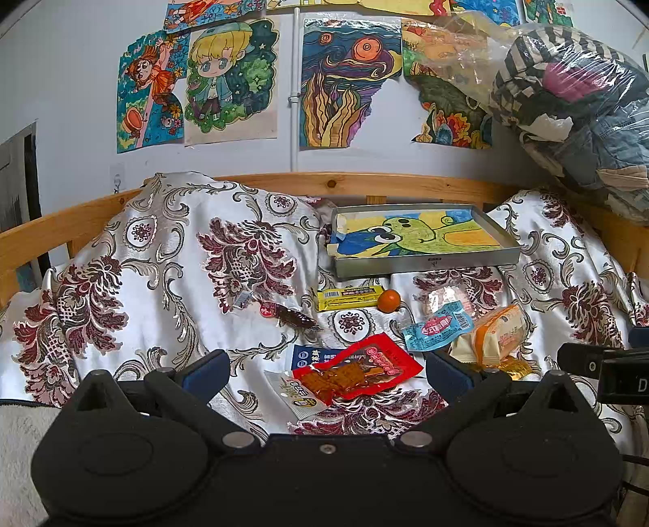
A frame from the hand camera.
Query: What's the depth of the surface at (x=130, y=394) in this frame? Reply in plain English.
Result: The camera is separated from the surface at (x=130, y=394) by 3.1 in.
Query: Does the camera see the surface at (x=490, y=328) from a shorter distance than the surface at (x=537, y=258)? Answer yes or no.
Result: yes
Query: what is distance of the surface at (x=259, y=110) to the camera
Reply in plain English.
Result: In camera coordinates, the surface at (x=259, y=110) has a depth of 26.6 in.
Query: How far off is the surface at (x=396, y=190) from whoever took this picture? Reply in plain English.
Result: The depth of the surface at (x=396, y=190) is 27.2 in.
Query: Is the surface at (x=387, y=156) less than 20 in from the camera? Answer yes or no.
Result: no
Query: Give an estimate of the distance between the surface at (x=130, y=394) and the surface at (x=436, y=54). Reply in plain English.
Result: The straight-line distance between the surface at (x=130, y=394) and the surface at (x=436, y=54) is 35.5 in.
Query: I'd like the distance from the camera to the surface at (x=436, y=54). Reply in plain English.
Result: Along the camera's viewing axis, the surface at (x=436, y=54) is 23.9 in out.
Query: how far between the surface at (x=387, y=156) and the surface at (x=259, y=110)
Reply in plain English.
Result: Taking depth into account, the surface at (x=387, y=156) and the surface at (x=259, y=110) are 13.7 in apart.
